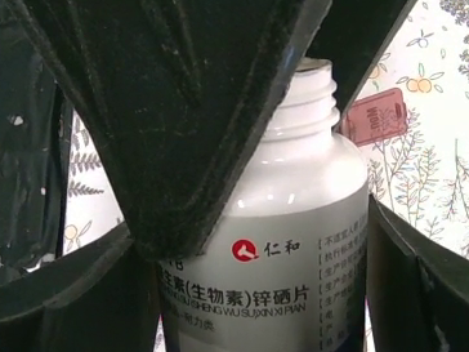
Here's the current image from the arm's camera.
> Can you tell how far the grey-and-white pill bottle is from the camera?
Roughly 100 mm.
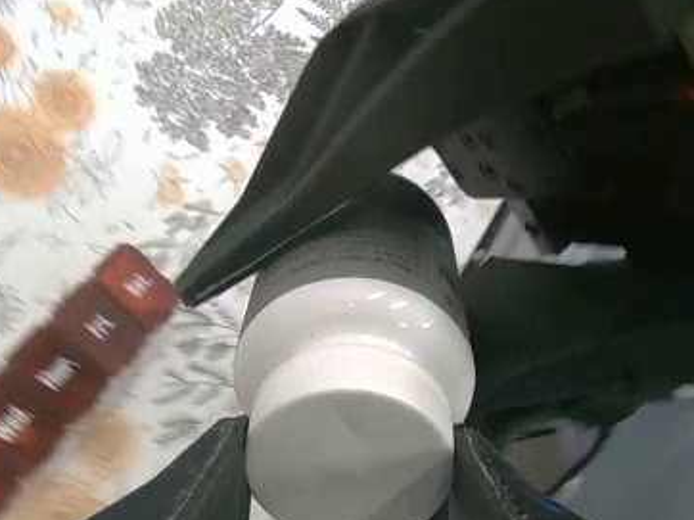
> Can you tell how far the white bottle cap is from the camera?
Roughly 131 mm.
